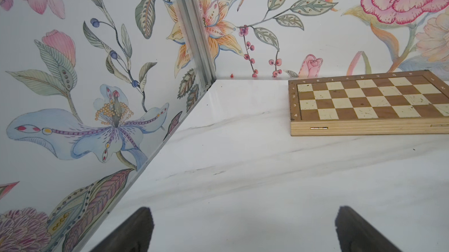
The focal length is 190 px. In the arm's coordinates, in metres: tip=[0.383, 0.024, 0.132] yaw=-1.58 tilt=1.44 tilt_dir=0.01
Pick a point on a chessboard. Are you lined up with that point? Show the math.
Chessboard: at (400, 102)
Spot straight below the gripper: below the picture
Offset right in the picture ≈ 0.217 m
Offset up in the picture ≈ 0.190 m
Picture right, in the arm's axes = (cos(yaw), sin(yaw)) = (cos(-1.58), sin(-1.58)) = (-0.009, -1.000)
Picture up, in the arm's axes = (-sin(yaw), cos(yaw)) = (1.000, -0.009)
Move = offset right · picture right + offset up · picture up = 0.217 · (-0.009, -1.000) + 0.190 · (1.000, -0.009) = (0.188, -0.219) m
Goal = tip + move = (0.383, 0.024) + (0.188, -0.219) = (0.571, -0.195) m
Length of the move = √(0.188² + (-0.219)²) = 0.289 m
Lined up (within 0.02 m)? 0.289 ≥ 0.02, so no
